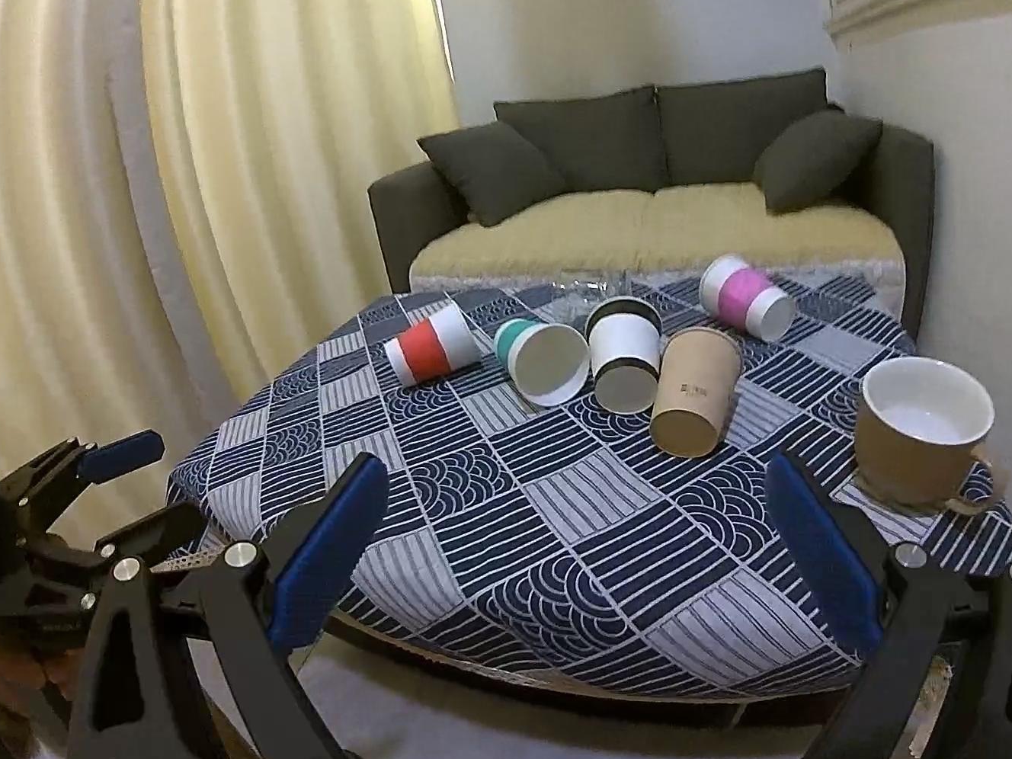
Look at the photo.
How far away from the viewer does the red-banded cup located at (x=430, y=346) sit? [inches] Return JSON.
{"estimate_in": 18.5}
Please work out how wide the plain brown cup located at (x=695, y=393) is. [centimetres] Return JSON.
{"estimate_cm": 5.7}
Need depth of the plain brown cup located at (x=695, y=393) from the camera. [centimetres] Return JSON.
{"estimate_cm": 31.7}
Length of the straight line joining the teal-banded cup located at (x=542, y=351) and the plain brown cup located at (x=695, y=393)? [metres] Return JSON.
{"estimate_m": 0.146}
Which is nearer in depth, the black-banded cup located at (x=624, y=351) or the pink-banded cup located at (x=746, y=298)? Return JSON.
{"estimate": "black-banded cup"}
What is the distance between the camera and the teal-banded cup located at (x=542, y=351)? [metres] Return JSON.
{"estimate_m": 0.408}
